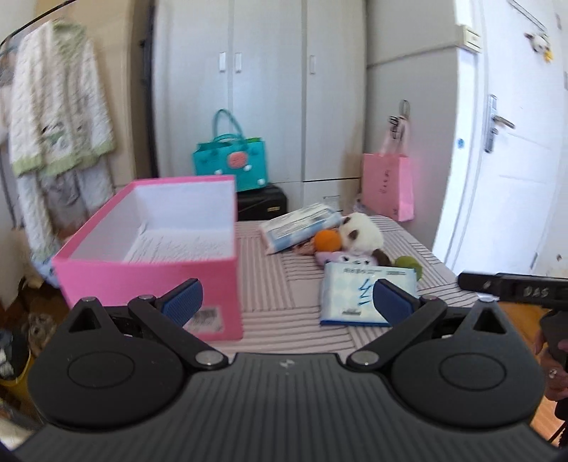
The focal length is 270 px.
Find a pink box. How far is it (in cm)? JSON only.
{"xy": [162, 233], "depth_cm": 46.8}
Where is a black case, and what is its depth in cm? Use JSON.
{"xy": [267, 203], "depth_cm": 110.3}
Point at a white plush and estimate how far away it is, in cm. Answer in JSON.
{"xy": [361, 236], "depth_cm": 38.9}
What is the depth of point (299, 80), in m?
1.146
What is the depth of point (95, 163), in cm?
102.0
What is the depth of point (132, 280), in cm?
21.0
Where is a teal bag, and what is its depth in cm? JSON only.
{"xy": [229, 154], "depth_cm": 101.6}
